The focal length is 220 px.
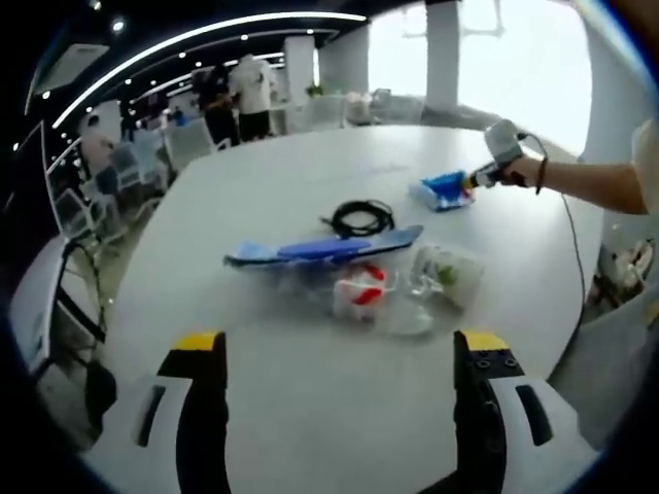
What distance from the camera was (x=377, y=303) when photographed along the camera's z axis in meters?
0.20

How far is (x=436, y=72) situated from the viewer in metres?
2.10

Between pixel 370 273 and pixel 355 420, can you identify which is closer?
pixel 355 420

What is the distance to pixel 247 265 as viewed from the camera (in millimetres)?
204

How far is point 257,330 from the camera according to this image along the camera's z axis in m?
0.22

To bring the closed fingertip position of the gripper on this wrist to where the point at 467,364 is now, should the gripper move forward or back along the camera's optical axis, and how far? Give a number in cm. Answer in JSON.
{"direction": "back", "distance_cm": 5.4}

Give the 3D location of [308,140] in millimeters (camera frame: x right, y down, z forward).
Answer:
(-123, -419, 836)

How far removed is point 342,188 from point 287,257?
0.29 m

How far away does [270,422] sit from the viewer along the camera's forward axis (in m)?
0.14

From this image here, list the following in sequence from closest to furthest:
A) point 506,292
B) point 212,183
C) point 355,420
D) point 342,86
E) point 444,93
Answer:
point 355,420 < point 506,292 < point 212,183 < point 444,93 < point 342,86

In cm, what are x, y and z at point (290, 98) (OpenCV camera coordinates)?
(-116.4, -354.3, 448.6)

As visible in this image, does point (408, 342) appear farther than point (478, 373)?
Yes

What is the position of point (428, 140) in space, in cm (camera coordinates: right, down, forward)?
(41.7, -46.3, 86.5)

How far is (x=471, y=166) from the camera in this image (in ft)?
2.07

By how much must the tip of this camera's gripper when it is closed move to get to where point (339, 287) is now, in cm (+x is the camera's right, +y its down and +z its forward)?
(0.4, -0.5, 8.6)

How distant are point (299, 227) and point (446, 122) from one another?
2451mm

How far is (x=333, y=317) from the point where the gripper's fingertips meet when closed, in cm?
11.9

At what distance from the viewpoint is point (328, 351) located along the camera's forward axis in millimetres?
206

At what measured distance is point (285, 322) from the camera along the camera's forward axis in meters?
0.23

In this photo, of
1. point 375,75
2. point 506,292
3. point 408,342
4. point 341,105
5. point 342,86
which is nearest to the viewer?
point 408,342

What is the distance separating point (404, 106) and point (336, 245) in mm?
2693

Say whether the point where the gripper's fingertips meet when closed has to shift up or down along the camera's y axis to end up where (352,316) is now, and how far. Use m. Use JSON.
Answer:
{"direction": "down", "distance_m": 0.027}

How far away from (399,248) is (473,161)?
0.71 metres

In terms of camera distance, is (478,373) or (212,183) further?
(212,183)

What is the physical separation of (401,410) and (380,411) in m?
0.02

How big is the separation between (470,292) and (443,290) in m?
0.03

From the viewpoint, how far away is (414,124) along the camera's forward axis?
224.6 centimetres
